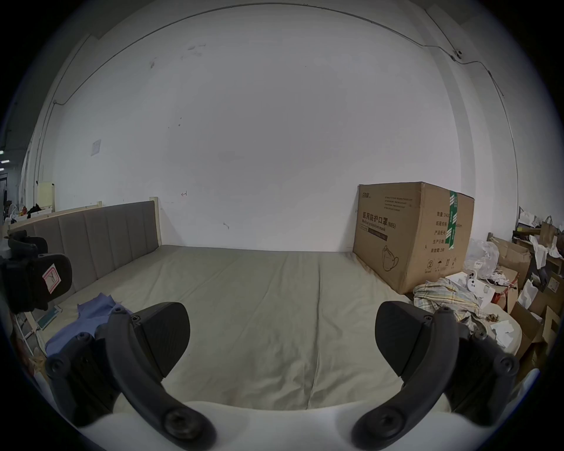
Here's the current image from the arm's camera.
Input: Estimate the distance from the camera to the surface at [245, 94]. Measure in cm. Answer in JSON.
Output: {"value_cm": 93.3}
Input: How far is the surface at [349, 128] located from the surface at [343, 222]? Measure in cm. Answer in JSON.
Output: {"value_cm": 68.4}
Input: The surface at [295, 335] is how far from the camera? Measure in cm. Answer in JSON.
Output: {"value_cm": 41.0}
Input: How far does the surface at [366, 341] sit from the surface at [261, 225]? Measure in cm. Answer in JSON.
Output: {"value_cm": 91.3}
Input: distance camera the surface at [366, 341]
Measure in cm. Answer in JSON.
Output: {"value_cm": 36.2}
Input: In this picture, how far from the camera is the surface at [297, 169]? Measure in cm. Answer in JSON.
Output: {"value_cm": 105.8}
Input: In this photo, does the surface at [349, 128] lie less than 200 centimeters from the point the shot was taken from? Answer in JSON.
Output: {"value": true}
